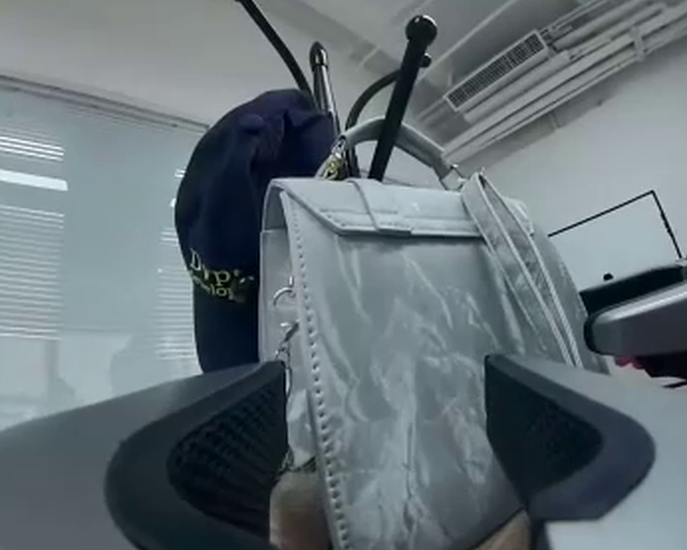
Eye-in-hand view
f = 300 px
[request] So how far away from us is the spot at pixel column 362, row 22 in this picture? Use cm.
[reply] That's 151.6 centimetres.
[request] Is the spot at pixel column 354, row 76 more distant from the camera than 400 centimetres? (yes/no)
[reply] no
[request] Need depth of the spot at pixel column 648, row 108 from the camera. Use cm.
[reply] It's roughly 120.8 centimetres from the lens.
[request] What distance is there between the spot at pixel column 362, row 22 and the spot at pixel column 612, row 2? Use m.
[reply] I get 1.750 metres.
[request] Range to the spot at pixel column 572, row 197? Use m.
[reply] 1.722 metres or so.
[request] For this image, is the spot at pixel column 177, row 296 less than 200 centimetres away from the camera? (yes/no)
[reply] yes
